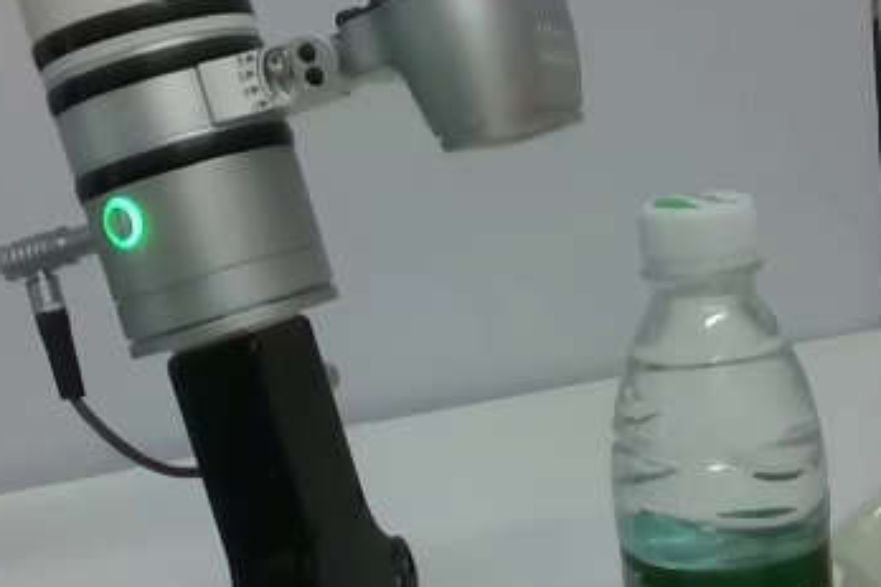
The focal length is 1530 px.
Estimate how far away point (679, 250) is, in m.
0.406
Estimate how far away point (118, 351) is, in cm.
84.8
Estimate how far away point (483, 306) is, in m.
0.892
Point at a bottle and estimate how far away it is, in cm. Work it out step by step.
Location: (719, 443)
Endpoints: (618, 524), (828, 504)
Size in pixels = sqrt((828 - 618)**2 + (524 - 504)**2) = 211 px
Actual size ~ 5.8 cm
Distance = focal length * actual size / size in pixels = 1530 * 5.8 / 211 = 42.1 cm
